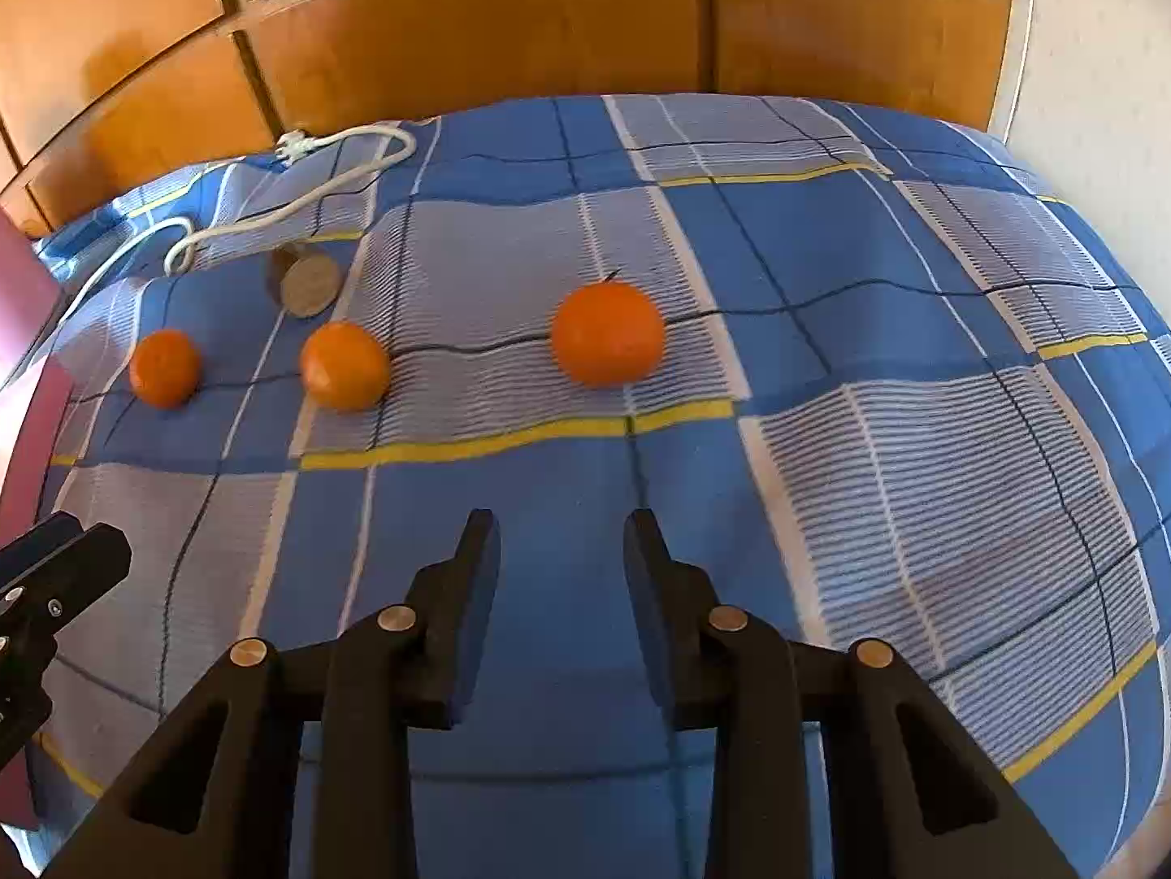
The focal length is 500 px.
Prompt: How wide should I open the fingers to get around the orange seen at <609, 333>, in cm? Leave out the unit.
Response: 3.9

